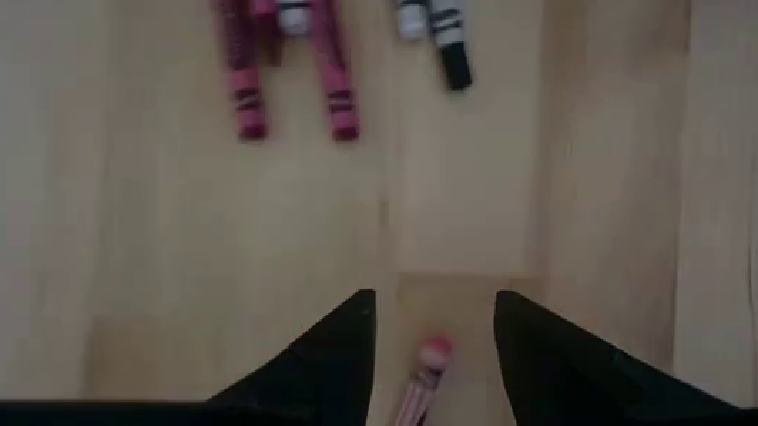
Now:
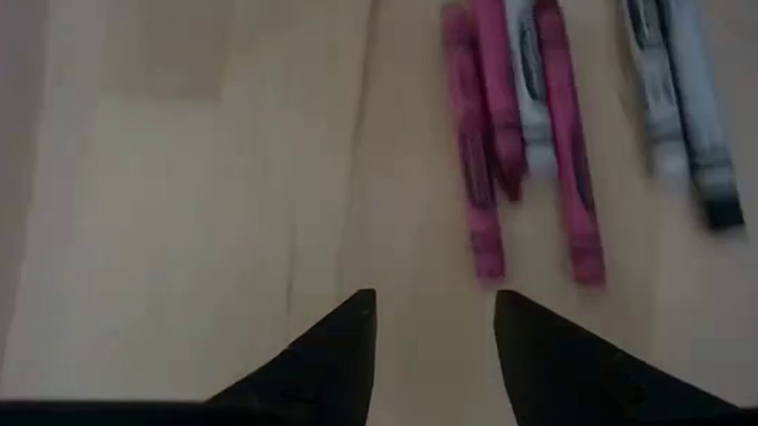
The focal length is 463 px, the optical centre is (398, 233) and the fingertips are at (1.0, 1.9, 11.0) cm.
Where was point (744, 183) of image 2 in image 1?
[476, 39]
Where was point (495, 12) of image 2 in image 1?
out of view
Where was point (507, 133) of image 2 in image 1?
out of view
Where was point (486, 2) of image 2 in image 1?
out of view
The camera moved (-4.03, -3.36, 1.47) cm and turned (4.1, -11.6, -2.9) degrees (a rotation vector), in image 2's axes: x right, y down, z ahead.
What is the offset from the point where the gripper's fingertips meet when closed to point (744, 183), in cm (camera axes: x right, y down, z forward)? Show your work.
In image 1: (476, 39)
Lens distortion: small
Without the rotation = (476, 39) rotated by (-4.1, 11.6, 2.9) degrees = (583, 74)
Disparity in x = 583 - 744 = -161 px
Pixels from centre = 583 - 398 = 185 px
Depth = (focal length · move right - pixels from centre · move ahead) / disparity = (463 · (-4.03) - 185 · 1.47) / (-161) = (-1865.89 - 271.95) / (-161) = -2137.84 / (-161) = 13.3 cm
Right of the camera ≈ 10.1 cm
Down from the camera ≈ -1.5 cm
From the fingertips = (right, down, depth) - fingertips = (10.1, -1.5, 13.3) - (1.0, 1.9, 11.0) = (9.1, -3.4, 2.3) cm
Between the fingers? no
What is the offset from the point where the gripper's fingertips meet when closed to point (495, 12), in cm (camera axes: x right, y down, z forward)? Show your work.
In image 1: out of view, so can't triangulate
Depth by eye ≈ 13.5 cm
Right of the camera = (x - centre x) · depth / focal length = (495 - 398) · 13.5 / 463 = 2.8 cm
Down from the camera = (y - centre y) · depth / focal length = (12 - 233) · 13.5 / 463 = -6.4 cm
From the fingertips = (right, down, depth) - fingertips = (2.8, -6.4, 13.5) - (1.0, 1.9, 11.0) = (1.8, -8.3, 2.5) cm
Between the fingers? no
